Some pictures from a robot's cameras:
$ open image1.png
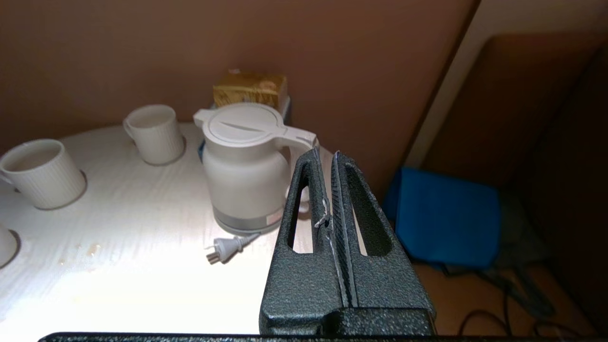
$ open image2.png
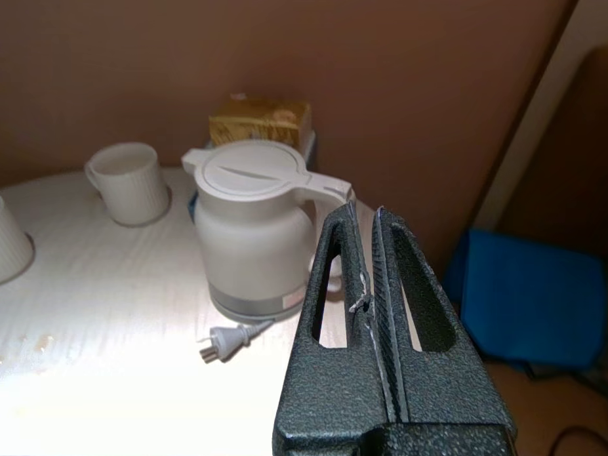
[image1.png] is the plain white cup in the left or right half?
Left.
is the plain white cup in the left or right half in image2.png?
Left.
